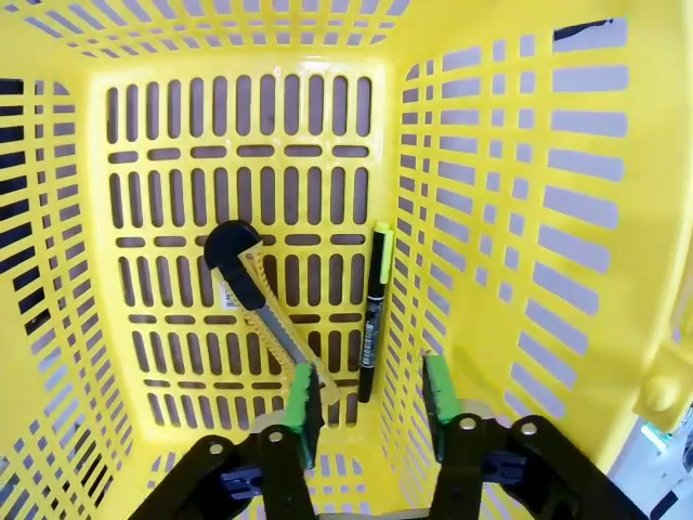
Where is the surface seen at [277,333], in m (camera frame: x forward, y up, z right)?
(0.245, -0.045, -0.042)

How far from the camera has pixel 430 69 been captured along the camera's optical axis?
166 millimetres

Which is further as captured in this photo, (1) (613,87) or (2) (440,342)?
(2) (440,342)

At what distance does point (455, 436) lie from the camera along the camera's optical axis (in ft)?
0.31

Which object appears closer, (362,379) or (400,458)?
(400,458)

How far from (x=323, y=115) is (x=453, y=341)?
5.54 inches

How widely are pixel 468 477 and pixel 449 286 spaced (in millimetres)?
101

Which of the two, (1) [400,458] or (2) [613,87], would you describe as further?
(1) [400,458]

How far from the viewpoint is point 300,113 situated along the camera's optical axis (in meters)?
0.21

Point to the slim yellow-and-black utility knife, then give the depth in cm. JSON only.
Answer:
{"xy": [261, 309], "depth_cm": 23.7}

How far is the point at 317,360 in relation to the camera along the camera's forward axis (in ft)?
0.86

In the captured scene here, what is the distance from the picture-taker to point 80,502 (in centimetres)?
17.7

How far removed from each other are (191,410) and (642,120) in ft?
1.02

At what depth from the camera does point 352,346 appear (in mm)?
264

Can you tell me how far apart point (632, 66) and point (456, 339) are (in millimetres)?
129

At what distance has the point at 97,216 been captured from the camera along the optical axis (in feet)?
0.70

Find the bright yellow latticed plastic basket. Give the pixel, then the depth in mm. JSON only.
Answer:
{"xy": [520, 217], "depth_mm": 117}

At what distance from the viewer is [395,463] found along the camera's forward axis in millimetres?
245

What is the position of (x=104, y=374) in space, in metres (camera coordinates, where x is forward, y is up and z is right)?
(0.227, -0.076, -0.164)
